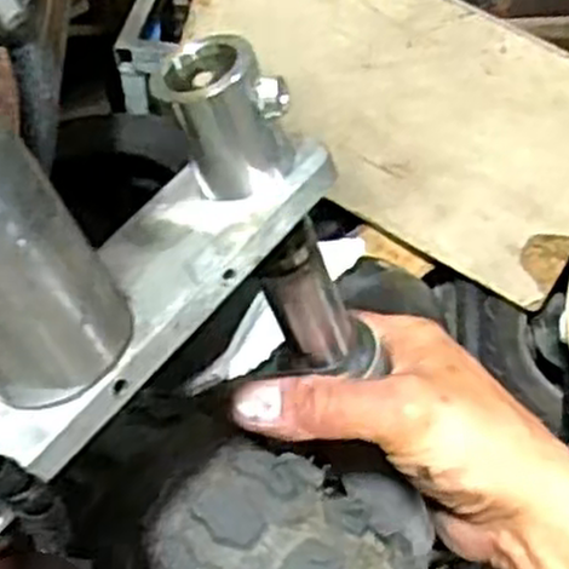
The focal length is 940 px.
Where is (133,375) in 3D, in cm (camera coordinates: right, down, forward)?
(-4.5, 2.7, 28.2)

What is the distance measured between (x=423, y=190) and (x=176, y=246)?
0.649 m

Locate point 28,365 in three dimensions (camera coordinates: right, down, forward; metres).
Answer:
(-0.072, 0.023, 0.271)

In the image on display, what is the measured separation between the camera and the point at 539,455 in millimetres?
351

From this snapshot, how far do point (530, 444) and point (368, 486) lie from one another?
0.343 ft

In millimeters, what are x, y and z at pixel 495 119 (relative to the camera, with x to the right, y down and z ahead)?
(196, -153, 866)

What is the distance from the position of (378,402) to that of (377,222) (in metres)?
0.623

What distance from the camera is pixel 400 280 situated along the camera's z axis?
33.51 inches

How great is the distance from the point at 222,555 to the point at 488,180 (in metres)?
0.623

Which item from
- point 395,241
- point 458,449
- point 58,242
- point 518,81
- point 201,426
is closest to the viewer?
point 58,242

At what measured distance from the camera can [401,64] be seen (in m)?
0.889

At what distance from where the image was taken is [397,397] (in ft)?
1.141

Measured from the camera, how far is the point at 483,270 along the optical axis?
924 millimetres

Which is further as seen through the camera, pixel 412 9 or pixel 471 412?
pixel 412 9

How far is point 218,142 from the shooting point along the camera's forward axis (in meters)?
0.306

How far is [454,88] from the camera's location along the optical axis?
2.869 ft

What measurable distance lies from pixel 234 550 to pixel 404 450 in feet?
0.238

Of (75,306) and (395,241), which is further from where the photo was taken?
(395,241)

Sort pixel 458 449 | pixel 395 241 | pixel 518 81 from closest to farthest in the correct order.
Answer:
pixel 458 449
pixel 518 81
pixel 395 241

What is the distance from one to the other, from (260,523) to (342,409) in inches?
2.03

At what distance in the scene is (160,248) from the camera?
309 millimetres

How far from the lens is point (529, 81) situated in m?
0.837
